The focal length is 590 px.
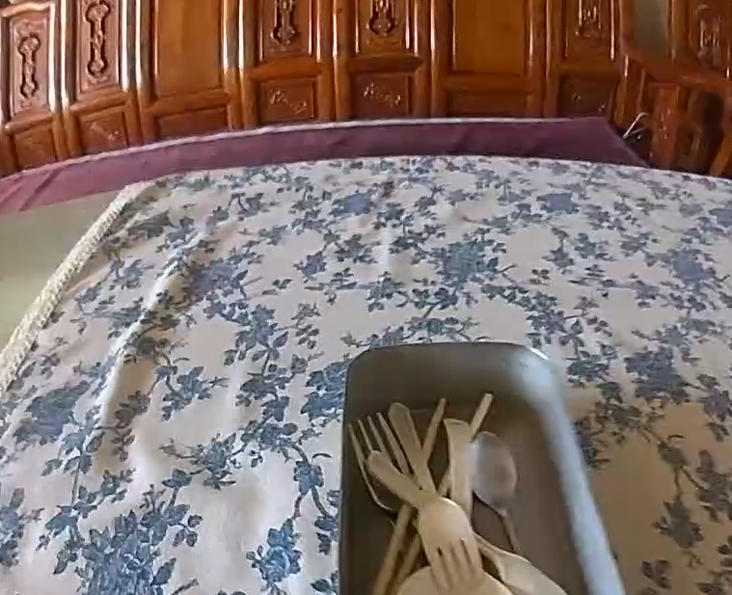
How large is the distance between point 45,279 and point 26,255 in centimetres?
10.5

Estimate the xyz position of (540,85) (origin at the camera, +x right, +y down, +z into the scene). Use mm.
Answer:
(393, -531, 1331)

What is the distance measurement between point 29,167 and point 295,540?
154.4 centimetres

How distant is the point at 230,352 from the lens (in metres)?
0.45

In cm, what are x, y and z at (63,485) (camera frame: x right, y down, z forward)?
(-20.7, 11.2, 34.8)

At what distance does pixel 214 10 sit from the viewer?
130.9 centimetres

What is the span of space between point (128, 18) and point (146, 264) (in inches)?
42.37

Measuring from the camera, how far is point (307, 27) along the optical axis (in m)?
1.32

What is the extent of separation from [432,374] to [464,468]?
0.08 metres

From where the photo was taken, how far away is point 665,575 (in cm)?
26.4

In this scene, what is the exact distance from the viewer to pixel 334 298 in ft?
1.64

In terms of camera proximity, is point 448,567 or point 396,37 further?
point 396,37

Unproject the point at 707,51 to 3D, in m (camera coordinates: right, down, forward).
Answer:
(0.820, -0.693, 1.257)

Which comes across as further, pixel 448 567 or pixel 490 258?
pixel 490 258

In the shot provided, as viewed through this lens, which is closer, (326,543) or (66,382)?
(326,543)

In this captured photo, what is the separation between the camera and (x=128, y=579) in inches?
11.33

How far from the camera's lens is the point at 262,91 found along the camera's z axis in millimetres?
1373

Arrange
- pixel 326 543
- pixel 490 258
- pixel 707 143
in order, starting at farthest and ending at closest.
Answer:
pixel 707 143 > pixel 490 258 > pixel 326 543

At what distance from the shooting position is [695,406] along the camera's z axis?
375 mm

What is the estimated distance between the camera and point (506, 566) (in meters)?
0.25

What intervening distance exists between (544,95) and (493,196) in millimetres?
808

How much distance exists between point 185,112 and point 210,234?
0.91 metres

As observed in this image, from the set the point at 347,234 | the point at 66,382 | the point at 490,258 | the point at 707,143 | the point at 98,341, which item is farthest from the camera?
the point at 707,143
